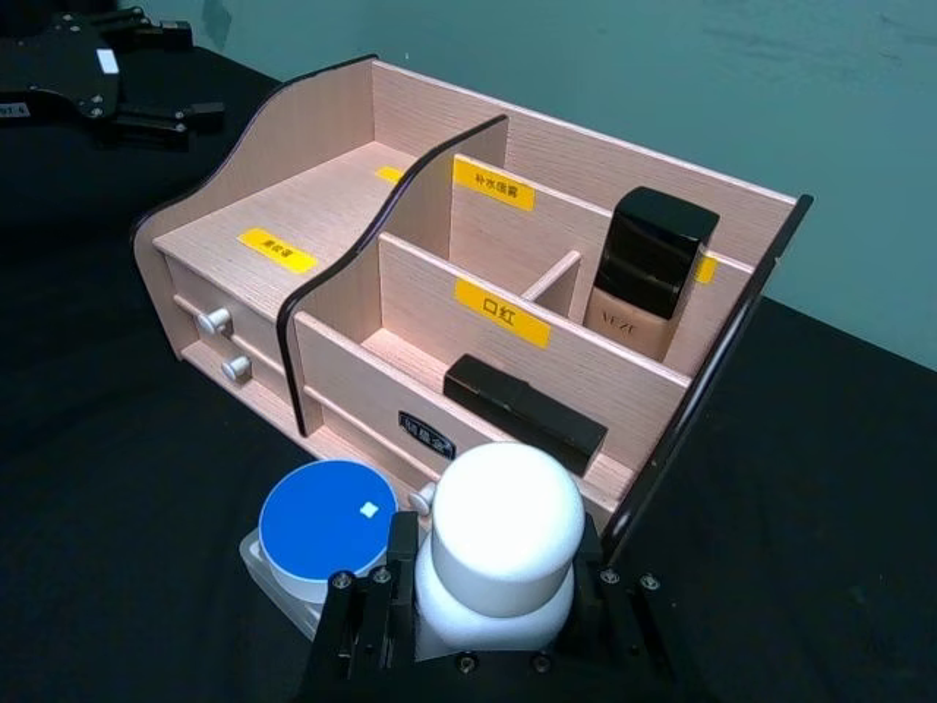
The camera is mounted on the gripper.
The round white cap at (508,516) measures 0.032 metres across.
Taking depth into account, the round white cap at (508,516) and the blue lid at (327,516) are 0.123 metres apart.
